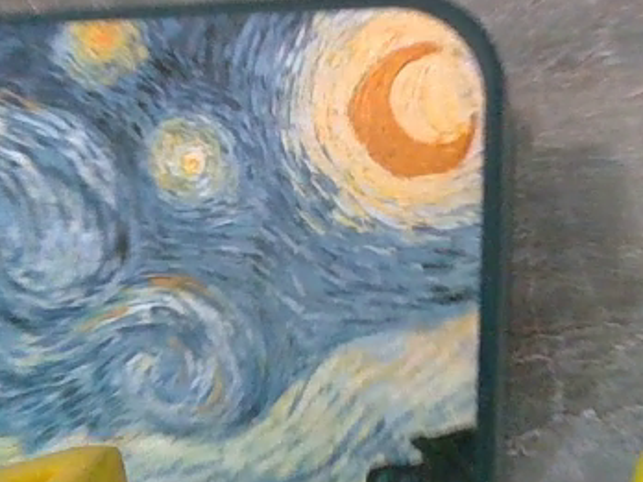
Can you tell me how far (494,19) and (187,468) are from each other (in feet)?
0.41

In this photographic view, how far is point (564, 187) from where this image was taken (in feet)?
0.56

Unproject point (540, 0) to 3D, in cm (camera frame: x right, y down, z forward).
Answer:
(5.3, -5.9, 17.0)

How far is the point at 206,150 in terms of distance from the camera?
0.385 feet

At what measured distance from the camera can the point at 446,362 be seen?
107 millimetres

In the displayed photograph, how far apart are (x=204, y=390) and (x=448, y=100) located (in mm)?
61

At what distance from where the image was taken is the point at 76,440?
0.423ft

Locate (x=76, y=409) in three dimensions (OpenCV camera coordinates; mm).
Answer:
(-42, 29, 128)

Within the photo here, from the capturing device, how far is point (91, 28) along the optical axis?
12.2cm

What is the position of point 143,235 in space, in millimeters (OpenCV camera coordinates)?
(-29, -1, 122)

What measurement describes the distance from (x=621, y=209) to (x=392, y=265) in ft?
0.28

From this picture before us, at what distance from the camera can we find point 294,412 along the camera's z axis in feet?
0.38

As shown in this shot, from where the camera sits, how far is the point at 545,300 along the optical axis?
0.17 meters

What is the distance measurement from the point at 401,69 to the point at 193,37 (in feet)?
0.11

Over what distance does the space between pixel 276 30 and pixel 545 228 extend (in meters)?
0.09

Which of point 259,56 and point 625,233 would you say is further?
point 625,233

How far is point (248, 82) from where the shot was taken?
114 mm

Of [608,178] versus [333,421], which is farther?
[608,178]

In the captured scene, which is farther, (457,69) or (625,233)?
(625,233)

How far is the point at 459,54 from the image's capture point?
104 millimetres

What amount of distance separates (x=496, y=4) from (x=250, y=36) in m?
0.09
